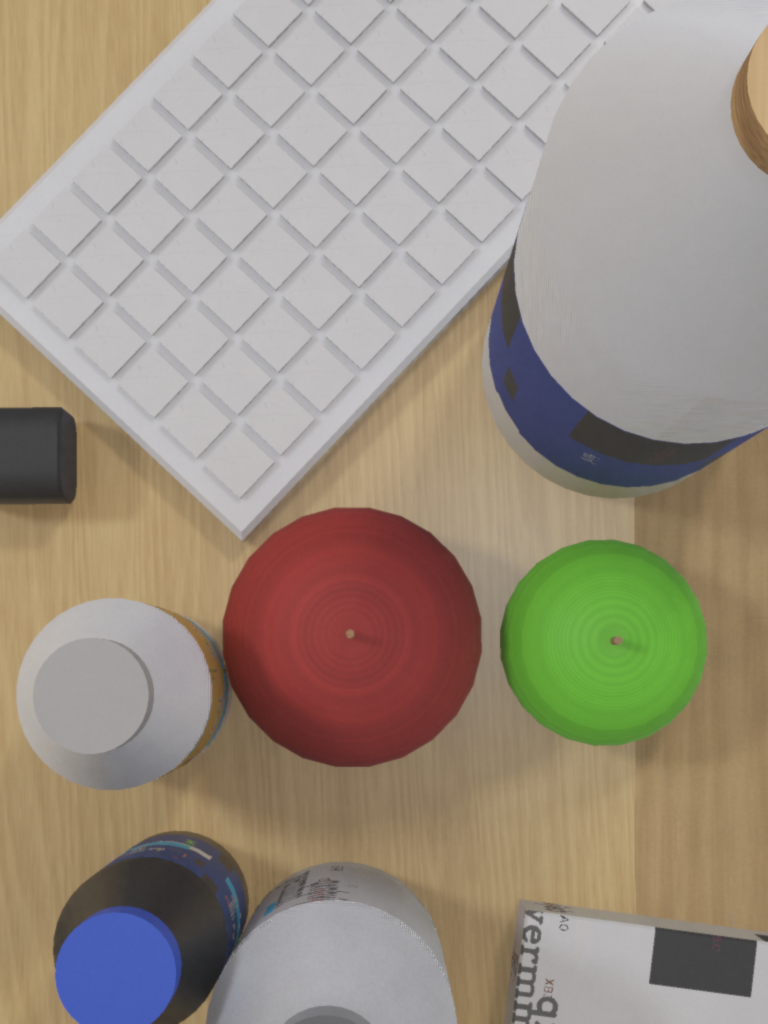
Could you estimate how far the bottle at (121,693) is from the camera? I need it in centimetres. 50.2 centimeters
distance from camera to the spot at pixel (127,39)? I need it in centimetres. 64.9 centimeters
How far does the spot at pixel (8,680) lie from the point of view of this shot? I need it in centimetres. 63.2 centimeters
The bottle at (121,693) is how far from the spot at pixel (546,730)? I need it in centimetres. 17.9 centimeters
Along the viewing direction, how far away is the spot at pixel (23,610)? I need it in centimetres. 63.4 centimeters
